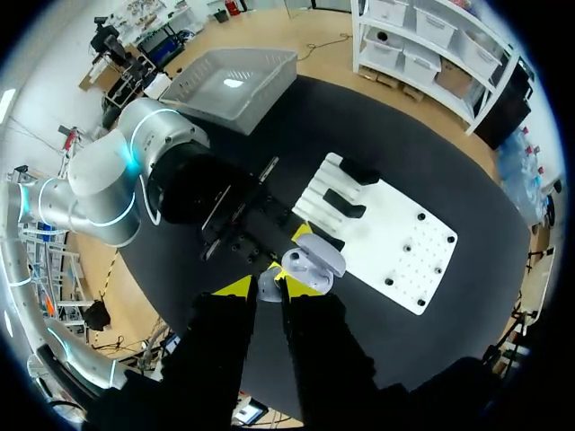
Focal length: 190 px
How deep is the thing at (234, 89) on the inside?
0.079 m.
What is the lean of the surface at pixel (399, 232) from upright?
89°.
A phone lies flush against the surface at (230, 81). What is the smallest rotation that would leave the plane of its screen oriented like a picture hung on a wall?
89°.
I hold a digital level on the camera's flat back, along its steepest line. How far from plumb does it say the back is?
74°.
